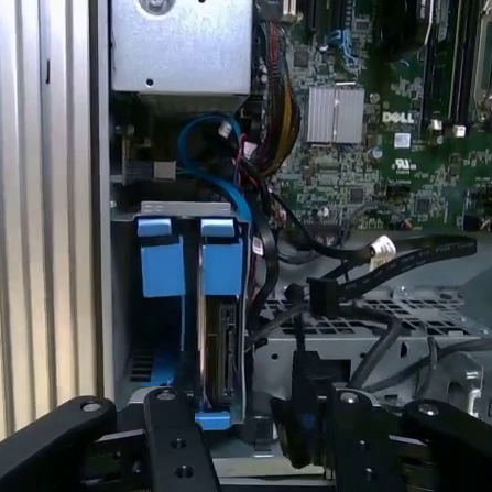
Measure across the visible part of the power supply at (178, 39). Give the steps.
Real size ≈ 6.3 cm
Edges: (110, 39), (252, 39)
Apparent size = 252 - 110 = 142 px
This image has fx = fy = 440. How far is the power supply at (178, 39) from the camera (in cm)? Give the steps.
Depth = focal length * real size / apparent size = 440 * 6.3 / 142 = 19.5 cm
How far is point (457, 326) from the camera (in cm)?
31.5
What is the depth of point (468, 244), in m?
0.36
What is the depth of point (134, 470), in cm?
10.2
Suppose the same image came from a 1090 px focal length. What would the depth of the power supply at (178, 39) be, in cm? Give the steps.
Depth = focal length * real size / apparent size = 1090 * 6.3 / 142 = 48.4 cm
